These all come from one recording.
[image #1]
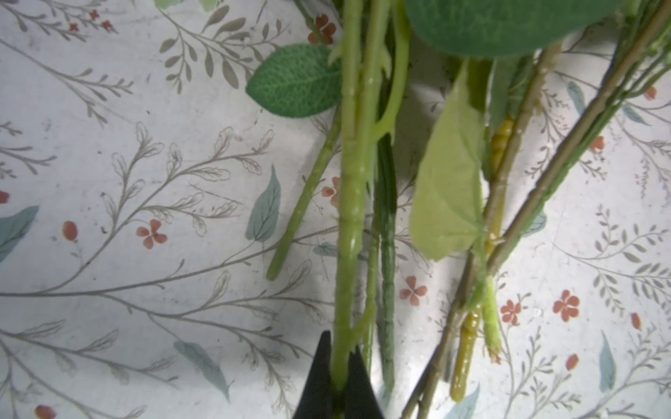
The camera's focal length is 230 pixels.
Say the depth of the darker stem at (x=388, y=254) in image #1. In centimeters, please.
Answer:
roughly 11.6 cm
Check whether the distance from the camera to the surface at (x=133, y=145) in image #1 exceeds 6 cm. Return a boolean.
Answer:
true
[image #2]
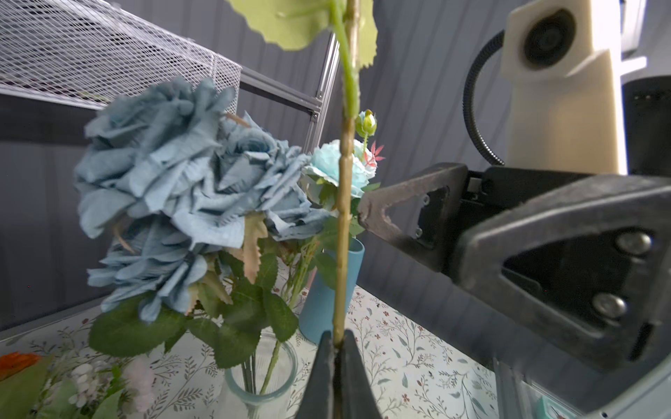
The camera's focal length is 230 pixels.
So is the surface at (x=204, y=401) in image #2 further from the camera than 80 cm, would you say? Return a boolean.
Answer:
false
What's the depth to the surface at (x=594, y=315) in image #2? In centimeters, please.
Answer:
roughly 7.9 cm
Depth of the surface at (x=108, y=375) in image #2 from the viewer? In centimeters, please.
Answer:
roughly 28.3 cm
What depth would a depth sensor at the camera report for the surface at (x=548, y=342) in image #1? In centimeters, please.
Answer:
roughly 13.0 cm
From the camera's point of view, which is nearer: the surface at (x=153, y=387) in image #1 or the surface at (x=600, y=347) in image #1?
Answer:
the surface at (x=153, y=387) in image #1
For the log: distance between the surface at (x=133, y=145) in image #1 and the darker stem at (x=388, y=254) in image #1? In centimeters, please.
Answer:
roughly 12.8 cm
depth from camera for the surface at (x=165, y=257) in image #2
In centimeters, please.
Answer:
roughly 13.4 cm
